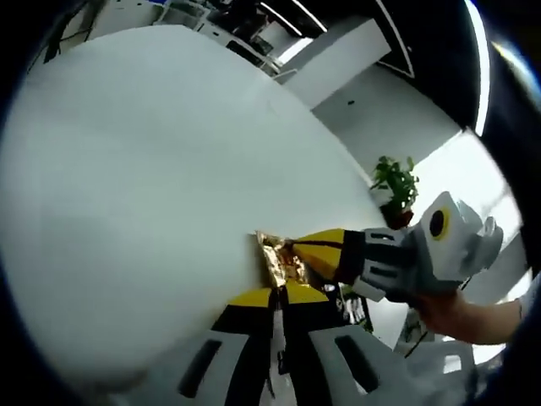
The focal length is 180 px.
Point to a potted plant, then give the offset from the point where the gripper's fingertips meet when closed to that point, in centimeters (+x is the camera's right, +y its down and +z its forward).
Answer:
(394, 183), offset (67.1, -16.0, 71.1)

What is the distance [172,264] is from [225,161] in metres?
0.118

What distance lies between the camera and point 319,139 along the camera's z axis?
652mm

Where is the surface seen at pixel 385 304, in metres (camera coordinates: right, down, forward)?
(0.247, 0.226, 0.293)

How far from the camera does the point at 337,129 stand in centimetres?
294.5

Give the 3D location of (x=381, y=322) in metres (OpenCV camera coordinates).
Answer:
(0.203, 0.227, 0.237)

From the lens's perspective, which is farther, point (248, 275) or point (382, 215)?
point (382, 215)

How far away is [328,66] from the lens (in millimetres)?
2058

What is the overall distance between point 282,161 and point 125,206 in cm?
23.5

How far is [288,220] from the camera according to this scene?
204mm

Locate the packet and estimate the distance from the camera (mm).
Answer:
(276, 262), 142 mm

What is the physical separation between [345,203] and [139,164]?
414 mm

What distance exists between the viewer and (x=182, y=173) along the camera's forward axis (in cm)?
13.2

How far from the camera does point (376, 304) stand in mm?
257

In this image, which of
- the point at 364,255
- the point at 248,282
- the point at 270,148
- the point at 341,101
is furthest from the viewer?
the point at 341,101

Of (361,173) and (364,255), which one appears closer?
(364,255)

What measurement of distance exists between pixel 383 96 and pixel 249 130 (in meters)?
3.437

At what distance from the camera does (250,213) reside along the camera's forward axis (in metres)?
0.166

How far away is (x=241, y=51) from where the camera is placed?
6.752 feet
